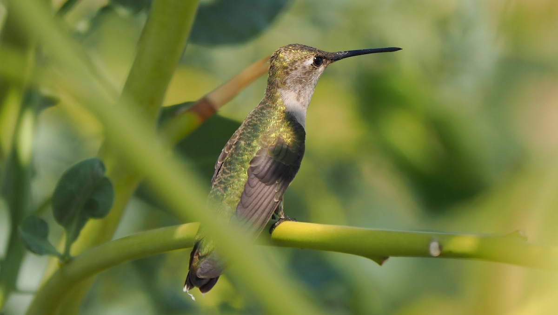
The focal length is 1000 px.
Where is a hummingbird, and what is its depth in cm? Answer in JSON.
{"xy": [264, 155], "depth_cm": 27.4}
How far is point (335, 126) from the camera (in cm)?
36.9
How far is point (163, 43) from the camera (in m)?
0.219
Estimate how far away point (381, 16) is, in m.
0.360
